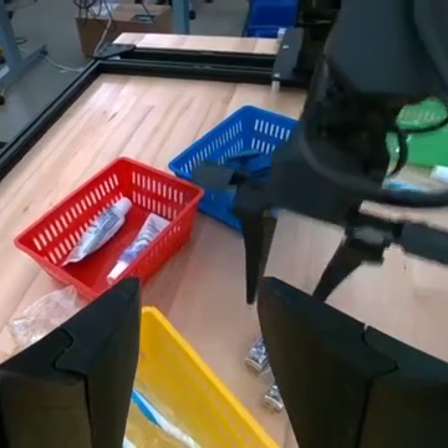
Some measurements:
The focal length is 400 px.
How deep is the red basket at x=163, y=194 relative to the fingertips, in the gripper's pointing direction in centimetres?
30.8

How far forward is the white cap at x=121, y=205, measured from the fingertips along where the gripper points in centimetres?
31.6

is it lined up with the white cap at x=121, y=205 within 3.8cm or not
Return a boolean.
False

In the gripper frame, how far must I translate up or down so I'm aligned with the toothbrush at x=149, y=411 in centimetres?
down: 15.0

Distance the end effector must still advance to come level with the toothbrush at x=149, y=411 in centimetres?
11.3

how far in front of the tool tip is the blue basket at x=254, y=130, along the approach
Give it in centimetres.
40.7

Give the lateral move that would center the gripper on the toothbrush at x=149, y=411. Give it in centimetres.
left: 2.1

Which way must you shift to be aligned with the red basket at x=163, y=194: left or right?
left

